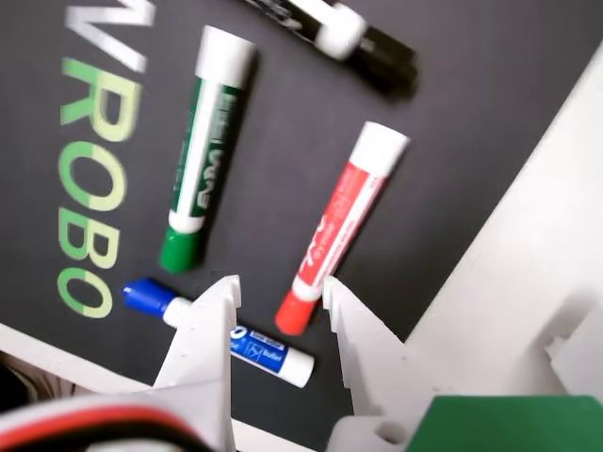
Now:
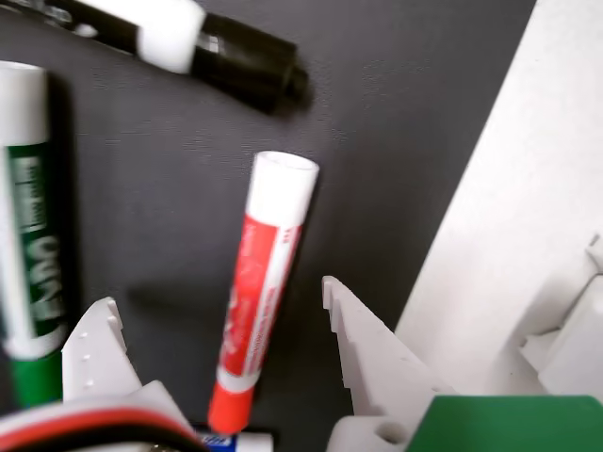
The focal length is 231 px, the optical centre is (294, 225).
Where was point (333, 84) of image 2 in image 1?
[434, 83]
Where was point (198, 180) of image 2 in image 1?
[320, 134]
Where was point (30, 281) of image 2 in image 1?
[203, 176]
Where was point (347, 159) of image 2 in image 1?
[430, 139]
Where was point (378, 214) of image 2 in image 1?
[443, 187]
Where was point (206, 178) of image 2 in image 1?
[326, 134]
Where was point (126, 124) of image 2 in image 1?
[289, 89]
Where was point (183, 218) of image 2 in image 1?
[301, 159]
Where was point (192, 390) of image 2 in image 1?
[258, 297]
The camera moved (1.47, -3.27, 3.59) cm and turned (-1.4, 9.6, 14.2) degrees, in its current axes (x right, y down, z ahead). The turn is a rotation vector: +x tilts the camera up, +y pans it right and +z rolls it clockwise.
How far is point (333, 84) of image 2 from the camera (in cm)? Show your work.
Same point in image 1: (434, 83)
Lens distortion: small
Corrected for the turn = (434, 83) rotated by (1.4, -9.6, -14.2) degrees = (351, 61)
Parallax in y = 61 - 84 = -23 px
Pixels from centre = 61 - 225 = -164 px
Depth = (focal length · move down - pixels from centre · move ahead) / parallax = (231 · (-3.27) - (-164) · 3.59) / (-23) = (-755.37 - (-588.76)) / (-23) = -166.61 / (-23) = 7.2 cm
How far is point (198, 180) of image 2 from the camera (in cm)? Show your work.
Same point in image 1: (320, 134)
Lens distortion: small
Corrected for the turn = (320, 134) rotated by (1.4, -9.6, -14.2) degrees = (257, 128)
Parallax in x = 257 - 198 = 59 px
Pixels from centre = 257 - 294 = -37 px
Depth = (focal length · move right - pixels from centre · move ahead) / parallax = (231 · 1.47 - (-37) · 3.59) / 59 = (339.57 - (-132.83)) / 59 = 472.4 / 59 = 8.0 cm
